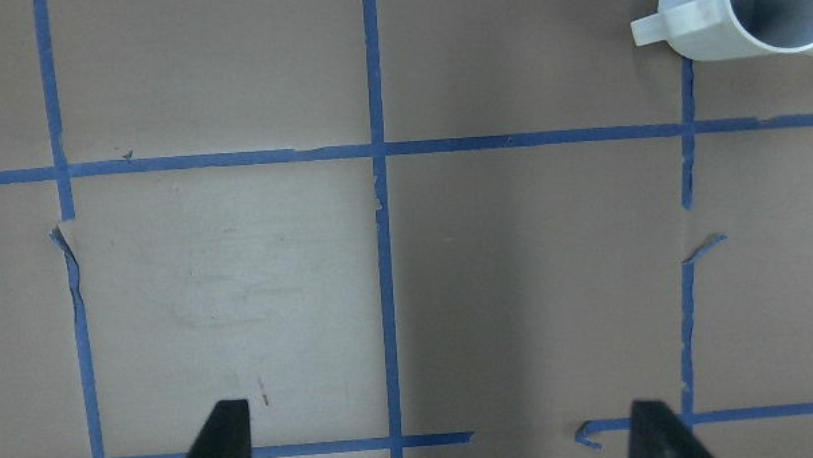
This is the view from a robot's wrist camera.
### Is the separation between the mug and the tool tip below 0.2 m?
No.

